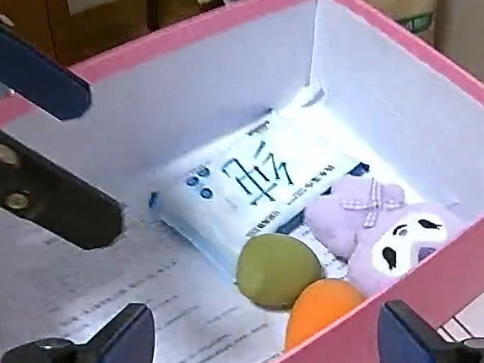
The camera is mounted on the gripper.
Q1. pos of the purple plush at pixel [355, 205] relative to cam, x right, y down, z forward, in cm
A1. (5.5, 1.6, 37.1)

